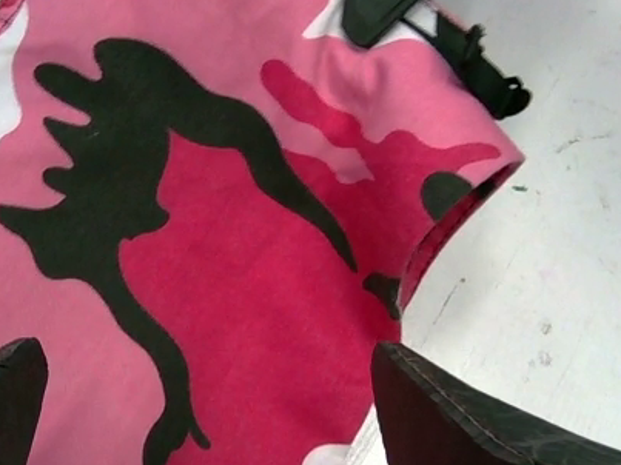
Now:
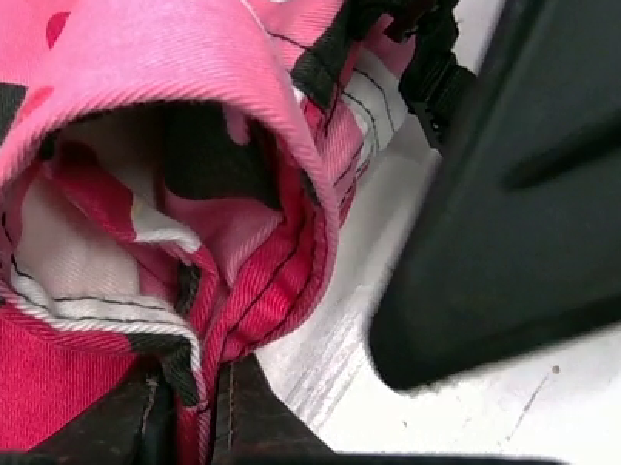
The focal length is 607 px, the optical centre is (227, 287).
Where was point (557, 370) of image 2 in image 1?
[463, 281]
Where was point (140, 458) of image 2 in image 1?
on the gripper
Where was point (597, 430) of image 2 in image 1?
[491, 319]
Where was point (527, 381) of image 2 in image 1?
[445, 289]
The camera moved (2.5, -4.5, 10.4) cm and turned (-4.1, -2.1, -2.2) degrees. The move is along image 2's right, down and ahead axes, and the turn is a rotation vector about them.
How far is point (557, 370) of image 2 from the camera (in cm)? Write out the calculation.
Same point in image 1: (463, 281)
Lens distortion: small
Corrected for the turn = (463, 281) rotated by (4.1, 2.1, 2.2) degrees = (491, 247)
Disparity in y = 247 - 370 = -123 px
Pixels from centre = 247 - 287 = -40 px
Depth = (focal length * move down - pixels from centre * move ahead) / disparity = (607 * (-4.5) - (-40) * 10.4) / (-123) = (-2731.5 - (-416)) / (-123) = -2315.5 / (-123) = 18.8 cm
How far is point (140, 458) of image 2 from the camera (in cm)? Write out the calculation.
Same point in image 1: it moves with the camera, so can't triangulate
Depth by eye ~ 7.8 cm
